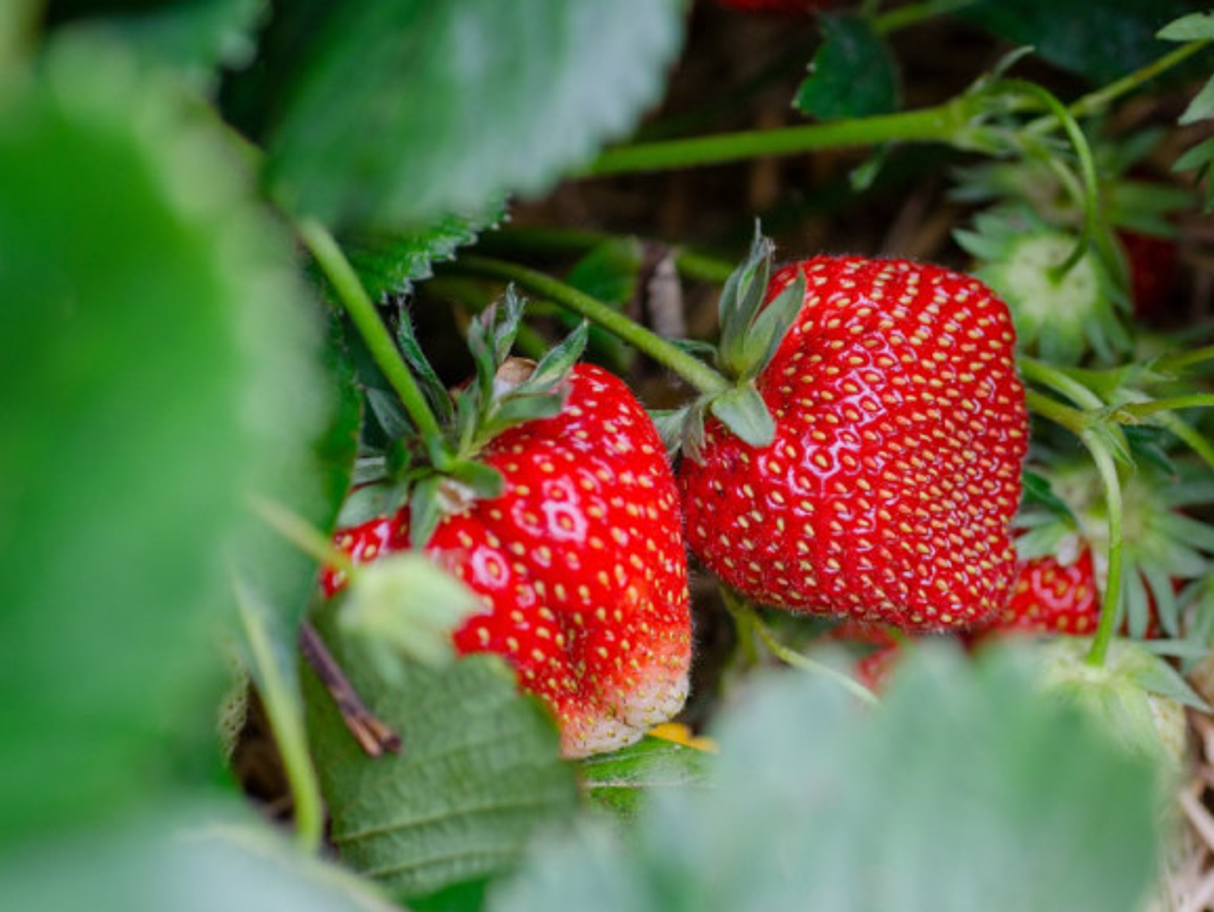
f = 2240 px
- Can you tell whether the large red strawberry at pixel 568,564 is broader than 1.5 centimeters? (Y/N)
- Y
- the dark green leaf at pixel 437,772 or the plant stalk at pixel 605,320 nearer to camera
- the dark green leaf
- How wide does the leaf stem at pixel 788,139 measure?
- 0.3 centimeters
